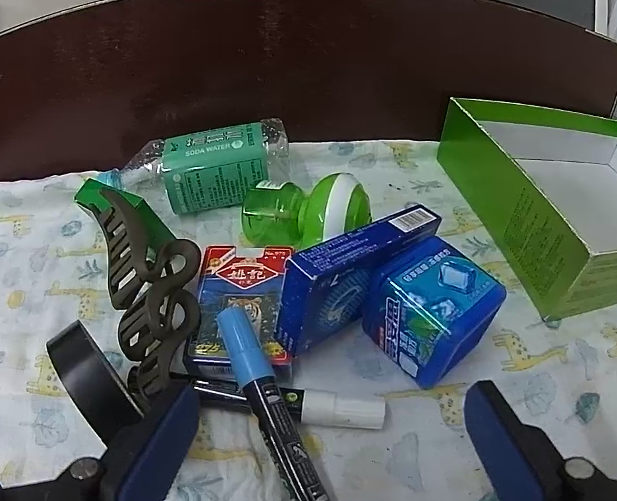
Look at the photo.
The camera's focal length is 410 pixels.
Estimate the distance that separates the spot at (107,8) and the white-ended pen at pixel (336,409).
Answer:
0.312 metres
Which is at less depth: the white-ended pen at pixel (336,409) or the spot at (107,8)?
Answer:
The white-ended pen at pixel (336,409)
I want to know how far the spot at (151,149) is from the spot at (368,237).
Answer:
0.185 metres
